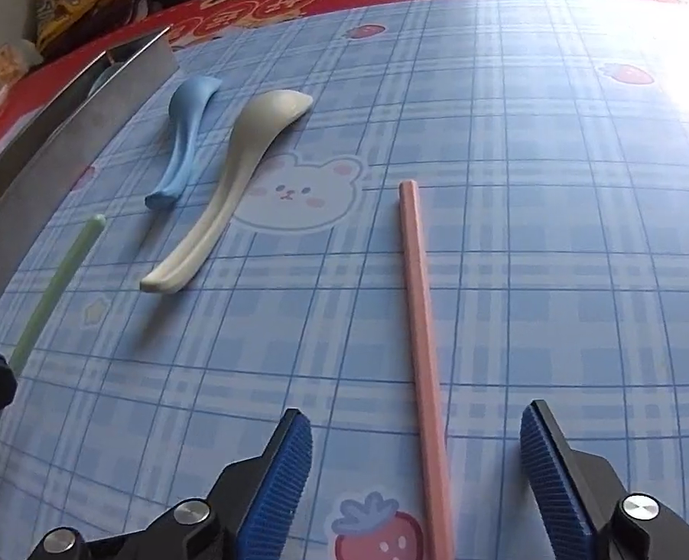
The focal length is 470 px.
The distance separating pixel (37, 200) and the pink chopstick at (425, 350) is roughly 27.1cm.
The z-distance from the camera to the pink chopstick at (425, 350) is 13.7cm.
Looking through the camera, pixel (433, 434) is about 12.1cm away.
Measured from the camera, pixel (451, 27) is 27.8cm away.
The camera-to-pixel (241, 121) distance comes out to 23.0cm.
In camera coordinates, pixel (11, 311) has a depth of 22.9cm.
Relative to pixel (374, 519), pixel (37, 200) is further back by 14.7cm.
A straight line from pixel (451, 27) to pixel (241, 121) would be 15.7cm long.
